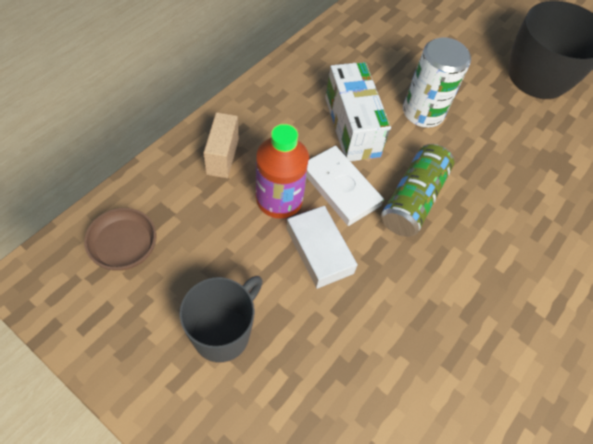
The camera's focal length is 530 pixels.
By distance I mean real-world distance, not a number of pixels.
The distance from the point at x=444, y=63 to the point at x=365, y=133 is 140 mm.
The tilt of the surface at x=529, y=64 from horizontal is 85 degrees.
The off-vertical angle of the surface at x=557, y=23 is 5 degrees.
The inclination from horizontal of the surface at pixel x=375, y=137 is 90 degrees.
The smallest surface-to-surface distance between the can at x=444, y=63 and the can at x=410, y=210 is 62 mm.
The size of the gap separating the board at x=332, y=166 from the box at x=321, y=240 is 21 mm.
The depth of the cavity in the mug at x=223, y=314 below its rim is 73 mm.
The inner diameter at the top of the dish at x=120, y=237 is 81 mm.
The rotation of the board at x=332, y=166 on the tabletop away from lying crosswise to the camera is 54 degrees.
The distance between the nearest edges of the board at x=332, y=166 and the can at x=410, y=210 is 10 mm.
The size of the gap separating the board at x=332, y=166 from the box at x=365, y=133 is 5 mm.
